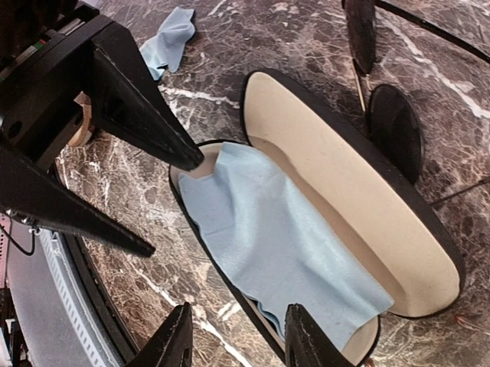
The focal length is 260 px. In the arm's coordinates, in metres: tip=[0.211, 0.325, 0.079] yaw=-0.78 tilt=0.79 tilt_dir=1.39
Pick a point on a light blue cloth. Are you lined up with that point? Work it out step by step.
Light blue cloth: pixel (283, 245)
Where the gripper would land if lowered straight down: (261, 304)
Gap right in the image ≈ 0.002 m
Gap up in the image ≈ 0.027 m
Image right, in the arm's axes = (cos(yaw), sin(yaw)) = (cos(-0.78), sin(-0.78)) = (0.711, -0.703)
Image up, in the arm's axes = (-sin(yaw), cos(yaw)) = (0.703, 0.711)
Move = gap right × image right + gap up × image up = 0.002 × (0.711, -0.703) + 0.027 × (0.703, 0.711) = (0.020, 0.018) m
Target = tip + move = (0.211, 0.325) + (0.020, 0.018) = (0.231, 0.343) m
Distance to move = √(0.020² + 0.018²) = 0.027 m
Lined up (within 0.02 m)? 0.027 ≥ 0.02, so no
